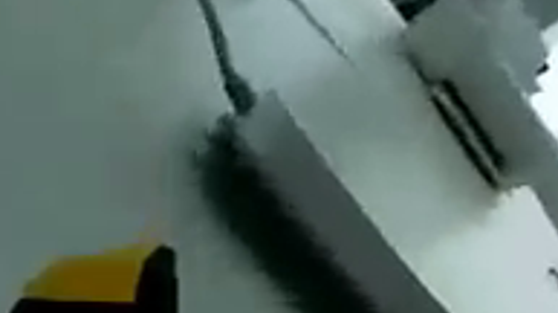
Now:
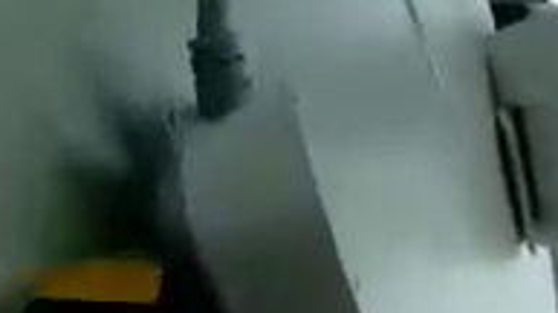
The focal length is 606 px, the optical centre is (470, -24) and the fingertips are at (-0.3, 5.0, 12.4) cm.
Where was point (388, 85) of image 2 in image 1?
[332, 105]
